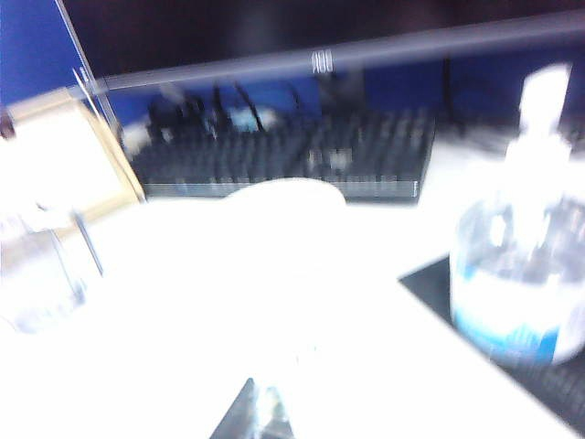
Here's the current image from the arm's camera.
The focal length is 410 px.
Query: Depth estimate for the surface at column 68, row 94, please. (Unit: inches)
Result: approximately 20.1 in
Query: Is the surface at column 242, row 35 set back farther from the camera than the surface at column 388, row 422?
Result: yes
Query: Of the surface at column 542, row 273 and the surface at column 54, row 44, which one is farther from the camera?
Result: the surface at column 54, row 44
